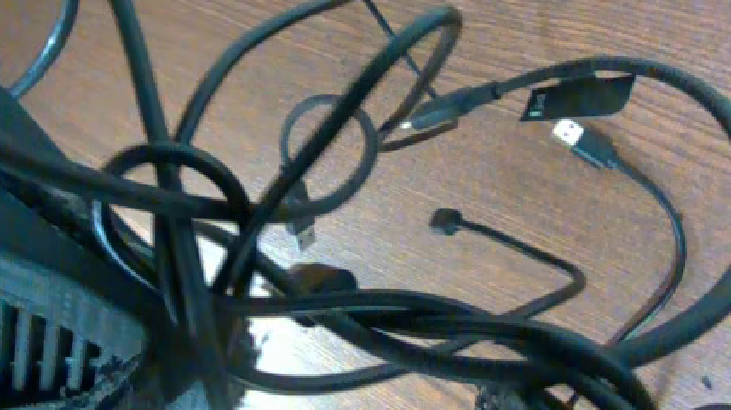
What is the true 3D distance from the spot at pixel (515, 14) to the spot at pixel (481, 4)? 2.1 centimeters
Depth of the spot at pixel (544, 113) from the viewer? 29.9 centimeters
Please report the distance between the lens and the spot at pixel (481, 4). 31.6 centimeters
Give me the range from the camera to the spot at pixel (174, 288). 9.6 centimeters
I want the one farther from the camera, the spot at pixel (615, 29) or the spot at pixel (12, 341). The spot at pixel (615, 29)
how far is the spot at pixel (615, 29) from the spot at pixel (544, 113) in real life 5.3 centimeters
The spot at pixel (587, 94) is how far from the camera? 29.0 centimeters
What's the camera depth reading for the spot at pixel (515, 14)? 30.7 centimeters
